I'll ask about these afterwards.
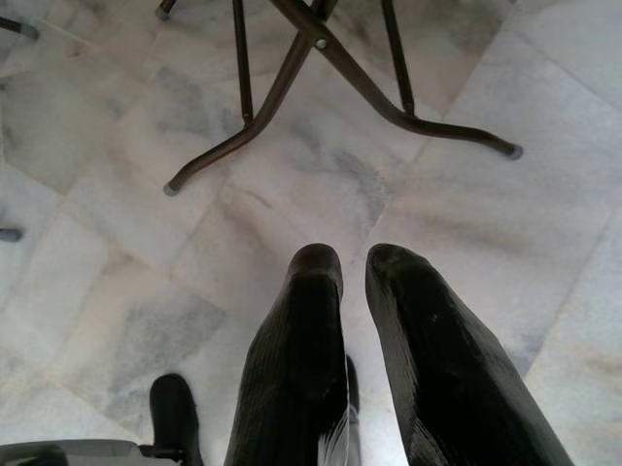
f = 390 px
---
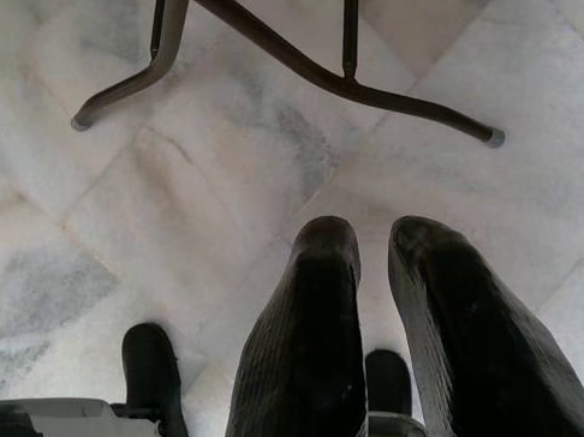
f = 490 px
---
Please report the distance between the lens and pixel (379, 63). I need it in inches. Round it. Looks like 28 inches.
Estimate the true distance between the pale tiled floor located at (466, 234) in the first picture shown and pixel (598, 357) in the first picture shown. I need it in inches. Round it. Around 11 inches, point to point.
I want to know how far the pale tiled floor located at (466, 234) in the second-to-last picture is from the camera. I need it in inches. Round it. The depth is 26 inches.
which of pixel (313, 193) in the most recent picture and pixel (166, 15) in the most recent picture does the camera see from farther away Pixel (313, 193) in the most recent picture, by depth.
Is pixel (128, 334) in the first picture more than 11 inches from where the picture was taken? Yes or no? Yes
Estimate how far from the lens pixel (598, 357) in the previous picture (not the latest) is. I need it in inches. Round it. 24 inches or so.
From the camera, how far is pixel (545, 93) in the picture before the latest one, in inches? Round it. Roughly 28 inches from the viewpoint.
